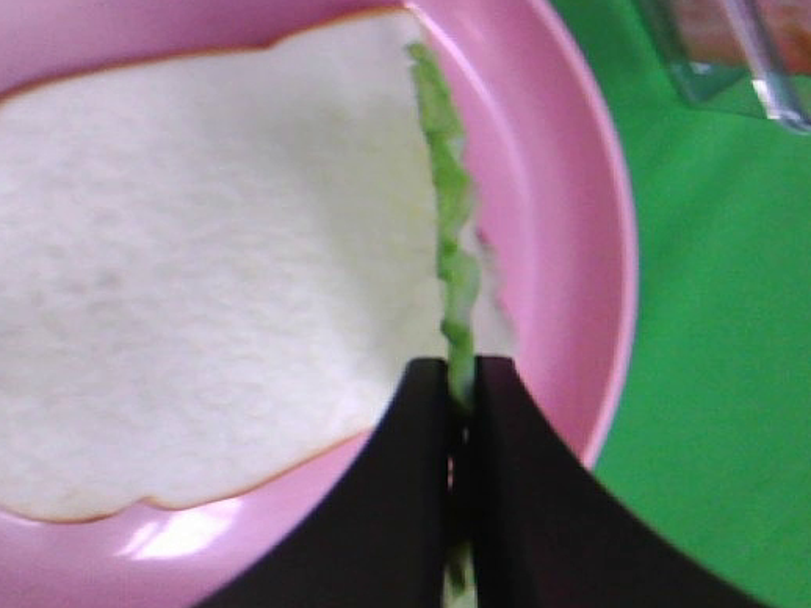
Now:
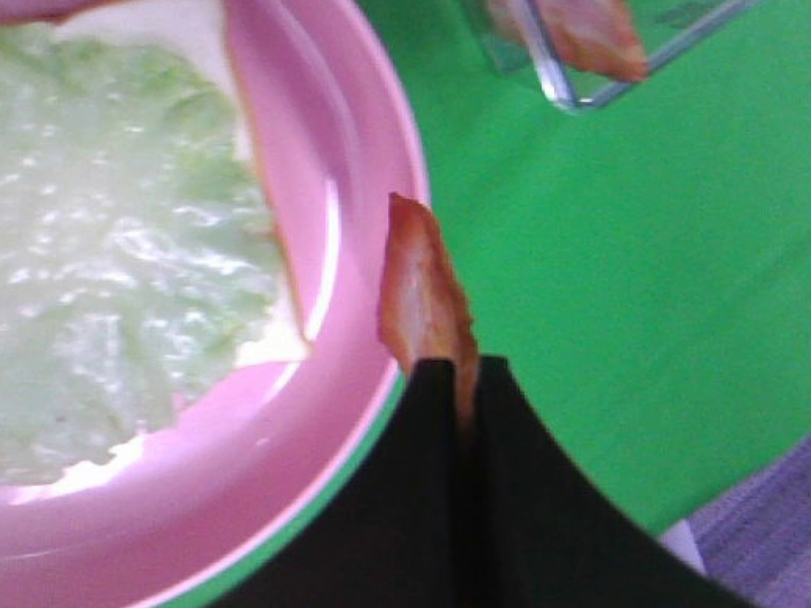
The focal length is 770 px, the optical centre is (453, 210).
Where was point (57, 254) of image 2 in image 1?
[256, 290]
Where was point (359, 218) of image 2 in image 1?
[553, 258]
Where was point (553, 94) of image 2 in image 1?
[774, 111]
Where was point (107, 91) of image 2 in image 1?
[311, 116]
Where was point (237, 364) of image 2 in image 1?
hidden
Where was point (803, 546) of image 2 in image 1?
out of view
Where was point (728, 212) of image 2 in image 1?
out of view
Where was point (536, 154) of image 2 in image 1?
[731, 193]
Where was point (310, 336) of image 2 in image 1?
hidden
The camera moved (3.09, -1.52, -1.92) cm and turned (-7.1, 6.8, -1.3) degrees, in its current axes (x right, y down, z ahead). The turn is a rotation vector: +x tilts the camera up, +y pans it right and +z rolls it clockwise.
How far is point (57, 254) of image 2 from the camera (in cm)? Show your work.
In image 1: (256, 290)
Lens distortion: small
Without the rotation = (256, 290) rotated by (7.1, -6.8, 1.3) degrees = (155, 190)
Parallax in x = 155 - 57 = 98 px
Pixels from centre = 155 - 453 = -298 px
Depth = (focal length · move right - pixels from centre · move ahead) / parallax = (770 · 3.09 - (-298) · (-1.92)) / 98 = (2379.3 - 572.16) / 98 = 1807.14 / 98 = 18.4 cm
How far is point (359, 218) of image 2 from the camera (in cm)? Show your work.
In image 1: (553, 258)
Lens distortion: small
Without the rotation = (553, 258) rotated by (7.1, -6.8, 1.3) degrees = (461, 164)
Parallax in x = 461 - 359 = 102 px
Pixels from centre = 461 - 453 = 8 px
Depth = (focal length · move right - pixels from centre · move ahead) / parallax = (770 · 3.09 - 8 · (-1.92)) / 102 = (2379.3 - (-15.36)) / 102 = 2394.66 / 102 = 23.5 cm
